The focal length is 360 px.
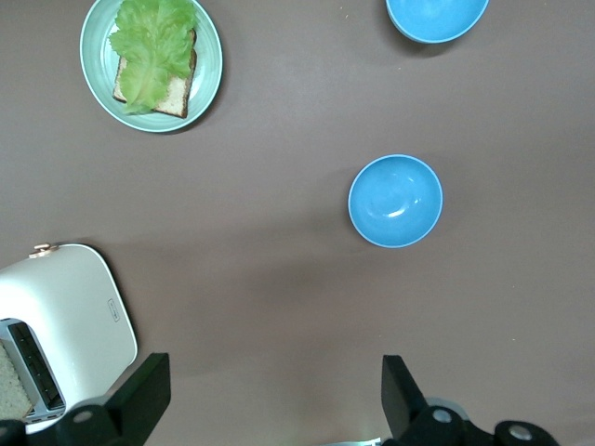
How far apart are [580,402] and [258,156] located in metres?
0.710

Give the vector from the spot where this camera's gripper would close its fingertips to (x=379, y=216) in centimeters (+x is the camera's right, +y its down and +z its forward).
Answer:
(13.3, -7.8, 39.2)

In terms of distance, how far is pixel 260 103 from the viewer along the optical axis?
1.742 ft

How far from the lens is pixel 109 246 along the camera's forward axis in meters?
0.588

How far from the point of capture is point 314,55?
514 mm

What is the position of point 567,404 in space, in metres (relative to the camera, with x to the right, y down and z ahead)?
(0.479, 0.319, 0.642)

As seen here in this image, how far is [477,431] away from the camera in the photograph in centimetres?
10.5

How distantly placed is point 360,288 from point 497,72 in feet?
1.252

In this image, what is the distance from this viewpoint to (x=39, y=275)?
46.4 cm

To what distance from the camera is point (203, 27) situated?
0.500 meters

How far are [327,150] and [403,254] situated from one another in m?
0.206

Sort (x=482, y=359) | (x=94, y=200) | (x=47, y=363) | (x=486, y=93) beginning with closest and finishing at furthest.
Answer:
(x=47, y=363) → (x=486, y=93) → (x=94, y=200) → (x=482, y=359)

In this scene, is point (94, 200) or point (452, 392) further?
point (452, 392)

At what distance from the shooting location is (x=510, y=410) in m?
0.647

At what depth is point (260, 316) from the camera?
0.612m

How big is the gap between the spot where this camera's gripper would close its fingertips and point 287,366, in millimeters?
505

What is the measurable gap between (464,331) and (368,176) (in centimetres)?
31.9

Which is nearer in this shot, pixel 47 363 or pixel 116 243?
pixel 47 363

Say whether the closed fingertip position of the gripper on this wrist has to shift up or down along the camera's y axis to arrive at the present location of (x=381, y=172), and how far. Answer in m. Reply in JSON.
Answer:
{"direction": "up", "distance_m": 0.144}

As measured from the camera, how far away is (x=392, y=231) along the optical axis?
0.550 meters

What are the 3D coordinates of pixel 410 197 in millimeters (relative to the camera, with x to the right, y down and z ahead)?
(166, -45, 543)

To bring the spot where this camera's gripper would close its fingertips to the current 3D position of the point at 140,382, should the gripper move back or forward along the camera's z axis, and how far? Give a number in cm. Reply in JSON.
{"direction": "back", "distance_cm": 4.0}

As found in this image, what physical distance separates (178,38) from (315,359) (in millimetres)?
544

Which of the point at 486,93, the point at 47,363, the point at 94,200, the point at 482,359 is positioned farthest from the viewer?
the point at 482,359

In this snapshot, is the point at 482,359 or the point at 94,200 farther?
the point at 482,359

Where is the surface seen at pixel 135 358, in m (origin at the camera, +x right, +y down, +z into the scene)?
(-0.293, 0.233, 0.634)

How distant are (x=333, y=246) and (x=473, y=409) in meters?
0.403
